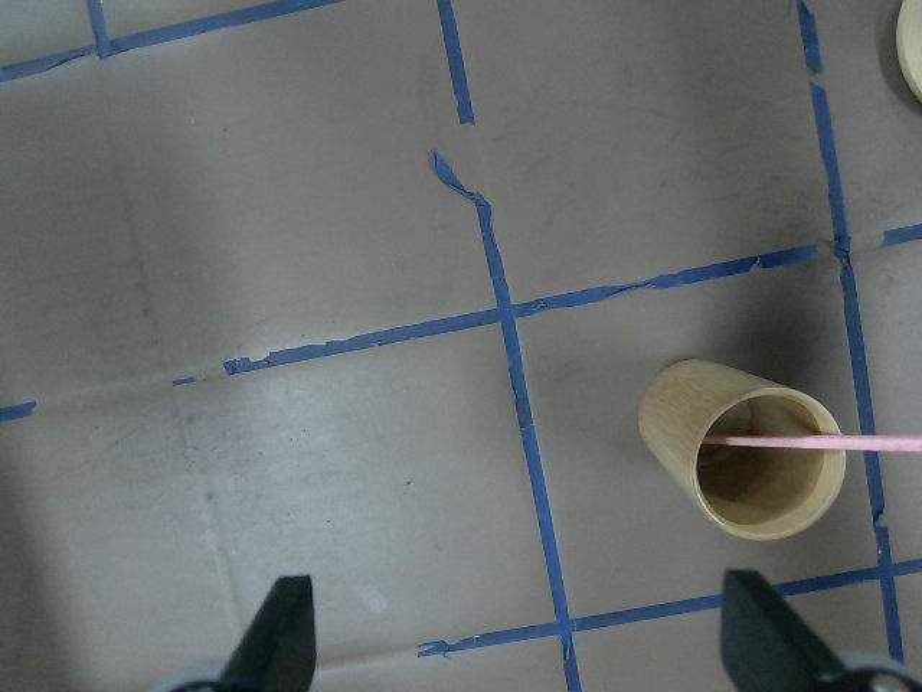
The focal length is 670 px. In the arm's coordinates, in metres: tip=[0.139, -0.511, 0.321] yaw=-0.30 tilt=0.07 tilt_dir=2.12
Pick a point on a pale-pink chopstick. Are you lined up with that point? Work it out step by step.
Pale-pink chopstick: pixel (821, 441)
Spot straight below the gripper: (506, 405)
Error right in the image ≈ 0.165 m
Error up in the image ≈ -0.002 m
Image right, in the arm's axes = (cos(yaw), sin(yaw)) = (cos(-0.30), sin(-0.30)) = (0.955, -0.296)
Image up, in the arm's axes = (-sin(yaw), cos(yaw)) = (0.296, 0.955)
Move = error right × image right + error up × image up = 0.165 × (0.955, -0.296) + (-0.002) × (0.296, 0.955) = (0.157, -0.051) m
Target = tip + move = (0.139, -0.511) + (0.157, -0.051) = (0.296, -0.562) m
Distance to move = √(0.157² + (-0.051)²) = 0.165 m
Lined up (within 0.02 m)? 0.165 ≥ 0.02, so no
